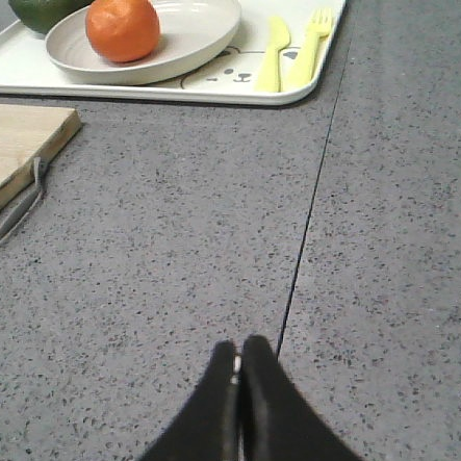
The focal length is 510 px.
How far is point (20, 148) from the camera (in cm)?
39.6
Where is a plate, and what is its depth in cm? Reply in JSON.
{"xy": [198, 28], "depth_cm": 55.8}
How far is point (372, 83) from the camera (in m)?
0.44
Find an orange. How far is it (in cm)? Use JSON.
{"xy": [122, 26], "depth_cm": 47.1}
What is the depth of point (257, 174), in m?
0.37
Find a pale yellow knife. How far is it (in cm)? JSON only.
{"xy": [267, 82], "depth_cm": 44.5}
